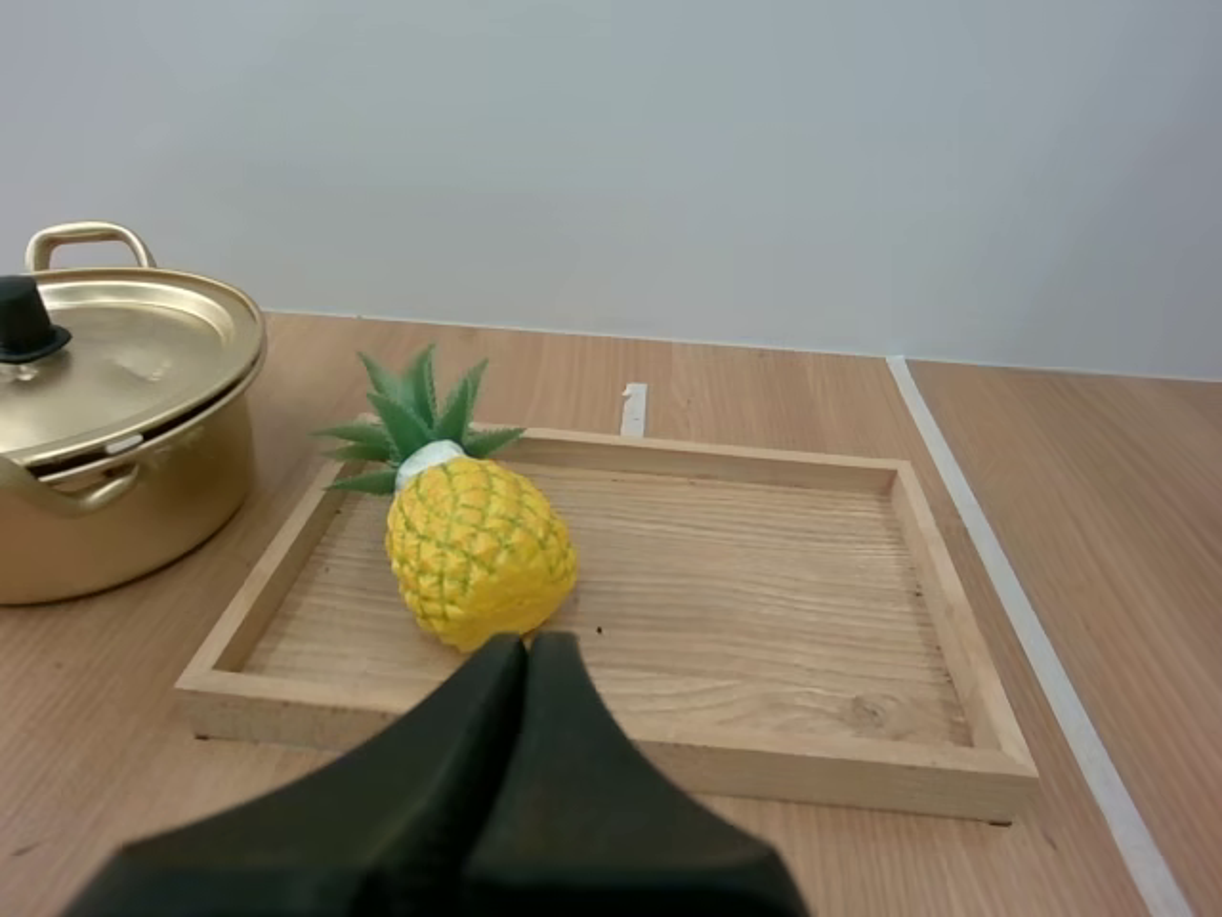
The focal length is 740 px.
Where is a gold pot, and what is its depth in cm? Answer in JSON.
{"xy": [125, 425], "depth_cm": 24.8}
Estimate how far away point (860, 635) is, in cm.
27.7
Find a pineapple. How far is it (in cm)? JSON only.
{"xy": [482, 554], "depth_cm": 22.8}
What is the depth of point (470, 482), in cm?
24.6
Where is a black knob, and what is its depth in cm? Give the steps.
Pixel: (31, 339)
Opposite edges: (35, 281), (35, 360)
Size in the image = 360 - 281 = 79 px
Real size ≈ 2.9 cm
Distance = focal length · real size / size in the image = 740 · 2.9 / 79 = 27.2 cm
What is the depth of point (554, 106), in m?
0.405
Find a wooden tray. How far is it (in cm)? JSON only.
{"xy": [770, 616], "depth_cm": 28.3}
